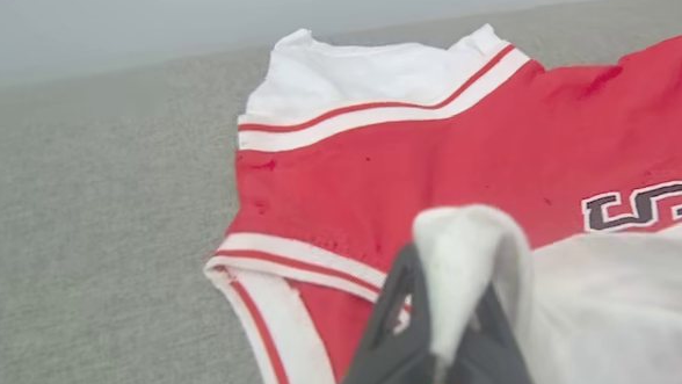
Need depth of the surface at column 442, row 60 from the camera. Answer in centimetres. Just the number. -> 32.5
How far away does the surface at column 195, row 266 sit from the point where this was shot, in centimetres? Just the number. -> 25.2
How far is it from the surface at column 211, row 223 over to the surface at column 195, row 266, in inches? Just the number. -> 1.0
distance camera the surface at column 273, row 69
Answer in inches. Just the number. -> 13.3
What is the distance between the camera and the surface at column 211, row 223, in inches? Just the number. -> 10.6
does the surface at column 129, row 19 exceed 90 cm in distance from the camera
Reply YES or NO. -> NO
